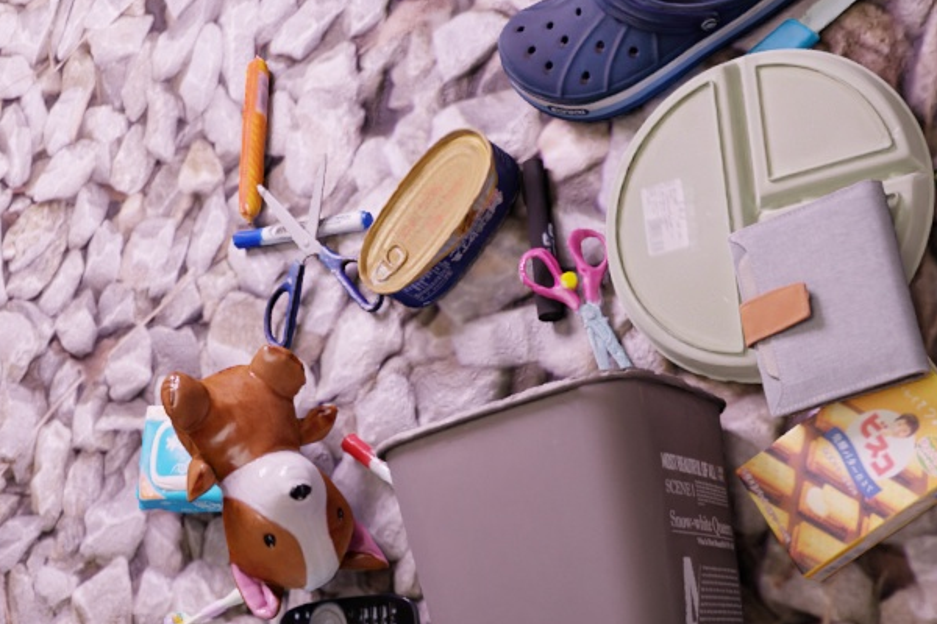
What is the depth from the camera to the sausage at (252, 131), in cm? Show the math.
Edges: (258, 58), (250, 224)
Actual size parallel to the image plane ≈ 14.9 cm
Size in the image = sqrt((258 - 250)^2 + (224 - 58)^2) = 166 px
Focal length ≈ 1430 px
Distance = focal length * actual size / size in the image = 1430 * 14.9 / 166 = 128.4 cm
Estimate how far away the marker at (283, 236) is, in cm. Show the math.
Edges: (232, 242), (374, 219)
Actual size parallel to the image plane ≈ 12.3 cm
Size in the image = sqrt((374 - 232)^2 + (242 - 219)^2) = 144 px
Distance = focal length * actual size / size in the image = 1430 * 12.3 / 144 = 122.1 cm
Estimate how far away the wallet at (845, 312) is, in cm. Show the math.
Edges: (798, 204), (856, 395)
Actual size parallel to the image plane ≈ 12.5 cm
Size in the image = sqrt((856 - 798)^2 + (395 - 204)^2) = 200 px
Distance = focal length * actual size / size in the image = 1430 * 12.5 / 200 = 89.4 cm
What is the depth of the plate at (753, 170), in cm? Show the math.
Edges: (620, 306), (910, 108)
Actual size parallel to the image plane ≈ 23.7 cm
Size in the image = sqrt((910 - 620)^2 + (306 - 108)^2) = 351 px
Distance = focal length * actual size / size in the image = 1430 * 23.7 / 351 = 96.6 cm
